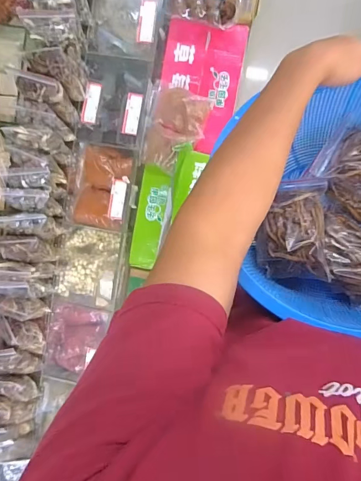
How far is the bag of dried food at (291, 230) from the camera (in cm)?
49.4
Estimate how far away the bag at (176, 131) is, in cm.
85.0
